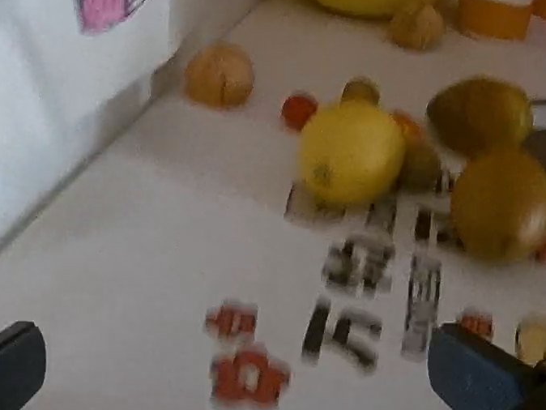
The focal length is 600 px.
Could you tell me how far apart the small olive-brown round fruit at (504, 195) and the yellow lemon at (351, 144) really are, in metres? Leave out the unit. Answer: 0.080
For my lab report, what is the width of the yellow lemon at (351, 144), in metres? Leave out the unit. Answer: 0.057
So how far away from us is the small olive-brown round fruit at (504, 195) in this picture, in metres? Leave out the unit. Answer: 0.266
